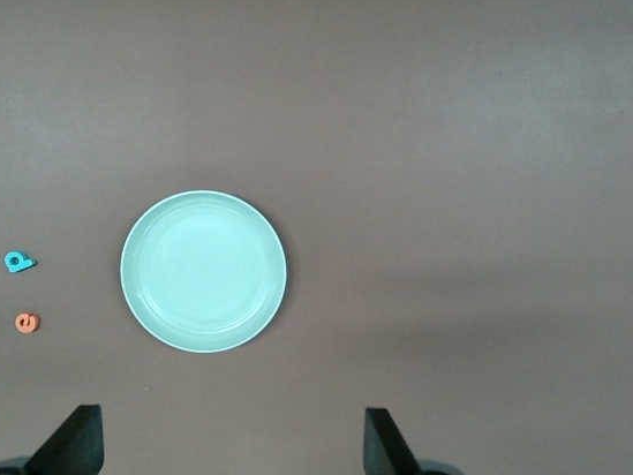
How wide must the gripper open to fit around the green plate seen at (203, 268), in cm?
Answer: Looks like 19.6cm.
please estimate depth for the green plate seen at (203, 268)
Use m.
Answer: 0.556m from the camera.
